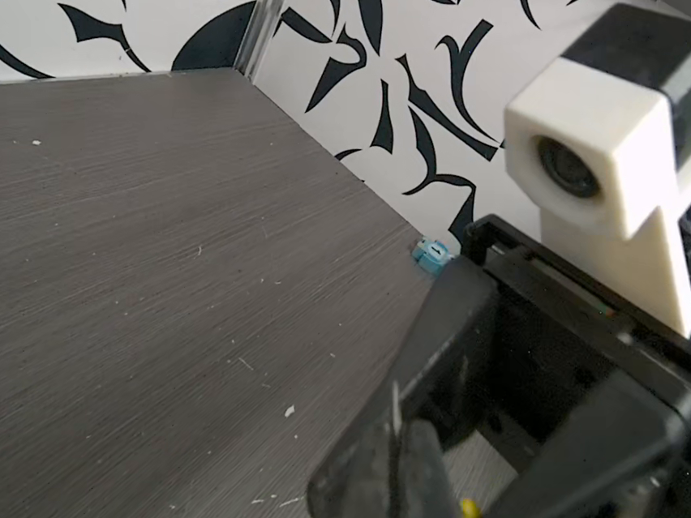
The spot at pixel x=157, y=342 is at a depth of 20 inches.
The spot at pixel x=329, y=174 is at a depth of 33 inches.
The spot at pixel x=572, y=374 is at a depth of 6 inches.
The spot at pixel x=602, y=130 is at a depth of 4 inches.
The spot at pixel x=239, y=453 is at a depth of 19 inches.
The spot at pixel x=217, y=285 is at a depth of 23 inches.
